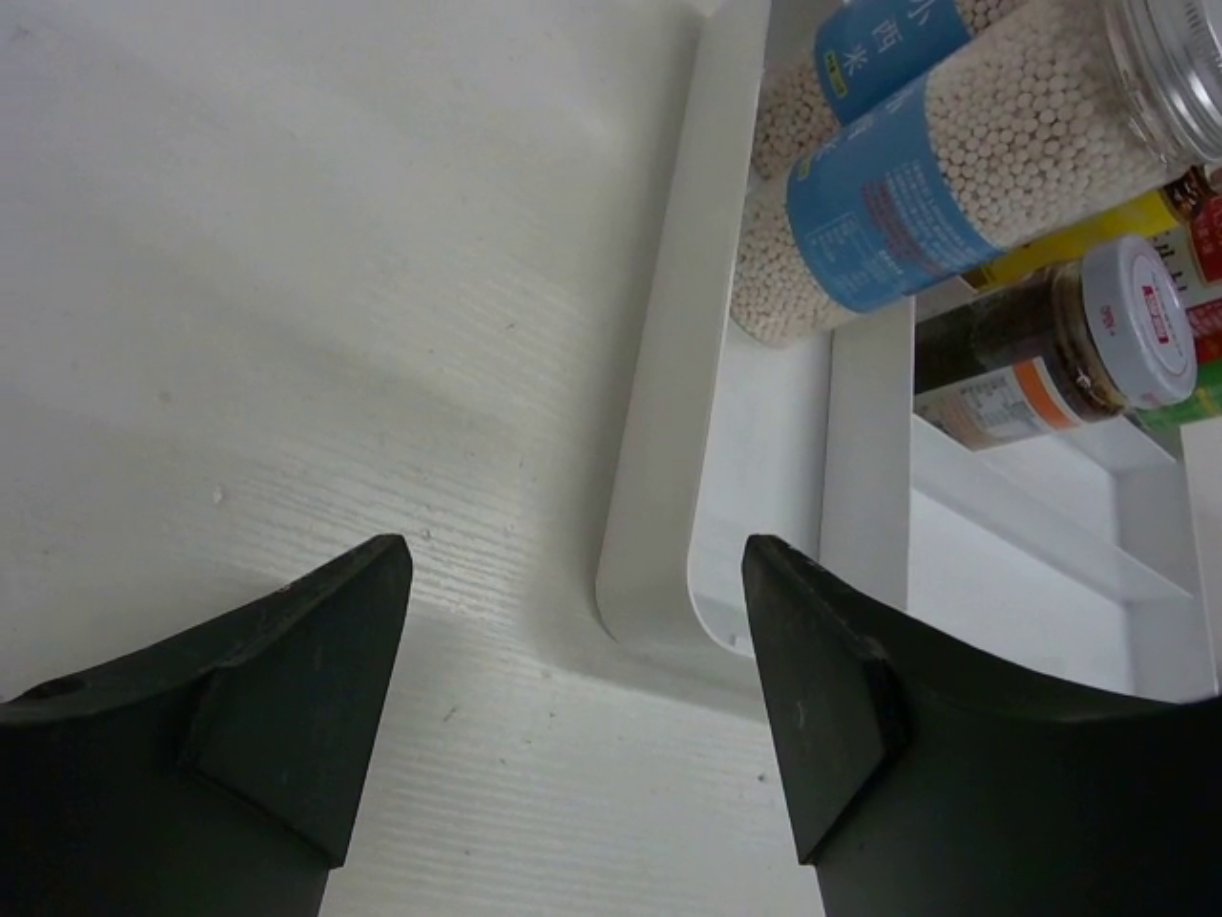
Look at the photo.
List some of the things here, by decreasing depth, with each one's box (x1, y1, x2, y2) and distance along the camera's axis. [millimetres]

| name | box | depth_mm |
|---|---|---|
| white plastic storage bin | [598, 0, 1216, 701] | 362 |
| yellow bottle | [964, 168, 1220, 292] | 277 |
| clear jar of beads | [752, 0, 1027, 180] | 256 |
| clear jar of beads | [731, 0, 1222, 346] | 179 |

